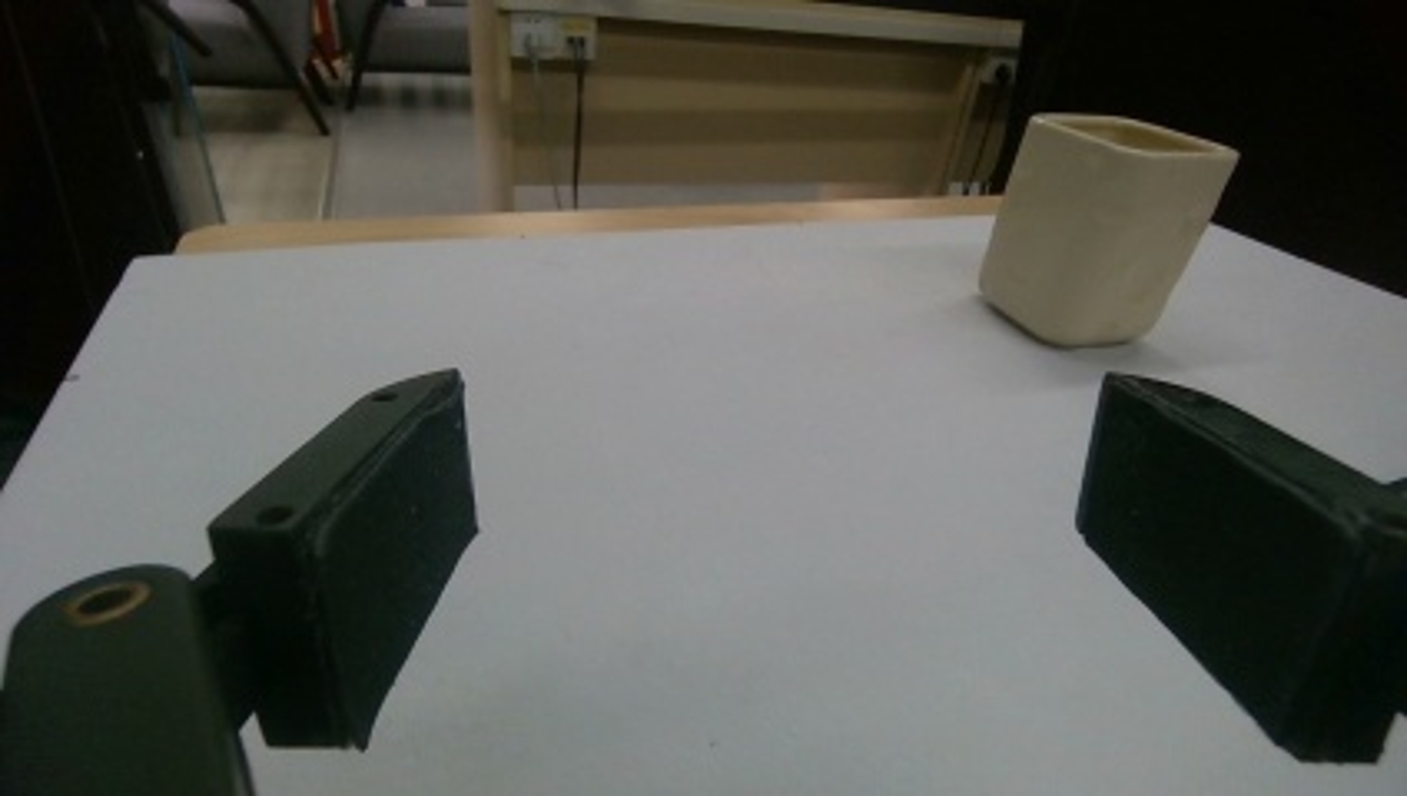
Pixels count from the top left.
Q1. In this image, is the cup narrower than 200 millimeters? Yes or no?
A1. Yes

